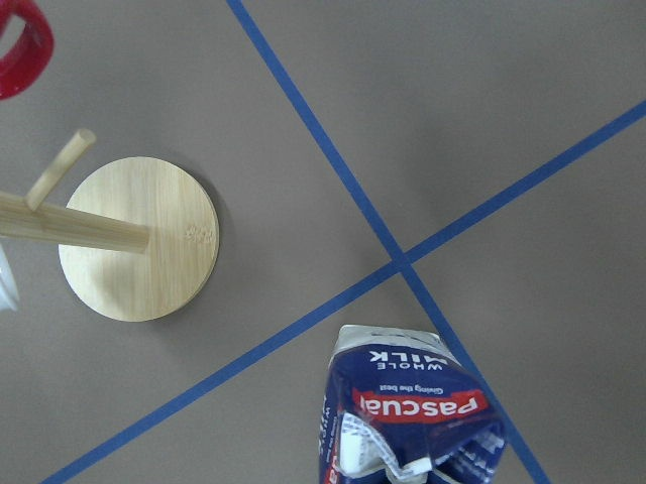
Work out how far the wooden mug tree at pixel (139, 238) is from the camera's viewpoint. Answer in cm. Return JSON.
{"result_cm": 35.0}
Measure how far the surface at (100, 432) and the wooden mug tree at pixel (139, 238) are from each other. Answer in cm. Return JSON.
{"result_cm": 16.1}
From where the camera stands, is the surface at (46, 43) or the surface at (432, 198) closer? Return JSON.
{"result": "surface at (46, 43)"}
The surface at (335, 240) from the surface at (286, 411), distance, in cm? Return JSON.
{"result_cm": 13.8}
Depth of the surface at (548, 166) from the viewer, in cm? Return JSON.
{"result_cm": 35.8}
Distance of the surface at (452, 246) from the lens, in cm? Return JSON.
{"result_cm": 36.0}
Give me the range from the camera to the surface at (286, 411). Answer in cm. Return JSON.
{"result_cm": 36.2}
